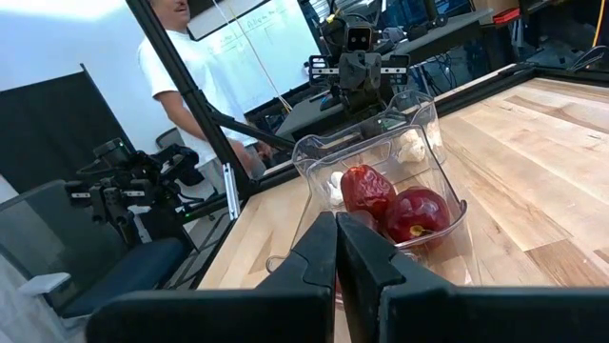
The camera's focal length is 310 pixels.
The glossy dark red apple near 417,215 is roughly 6.5cm across.
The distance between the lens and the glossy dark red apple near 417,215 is 31.6cm.
